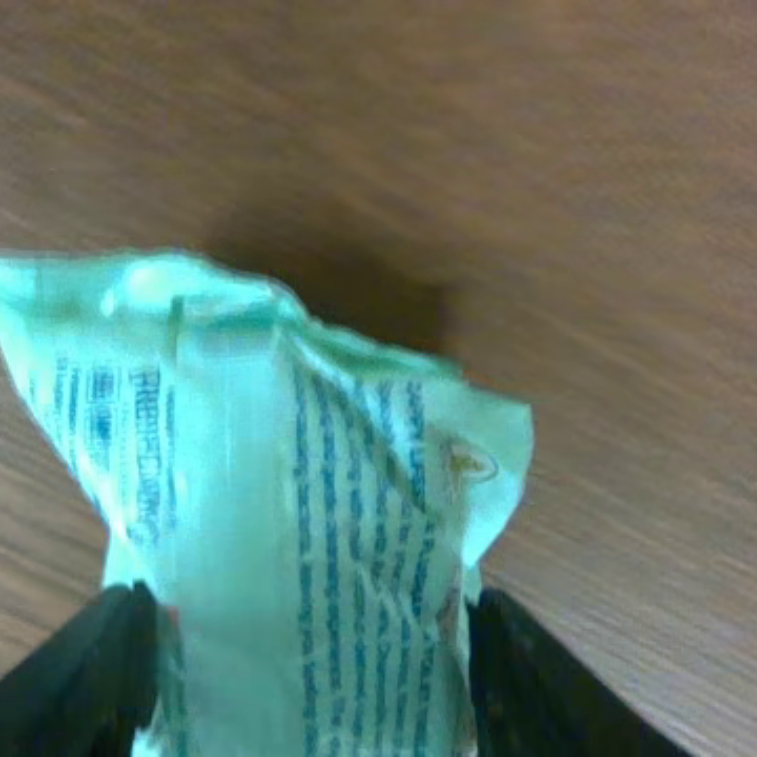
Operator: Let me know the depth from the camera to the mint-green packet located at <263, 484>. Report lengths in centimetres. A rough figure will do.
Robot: 8 cm.
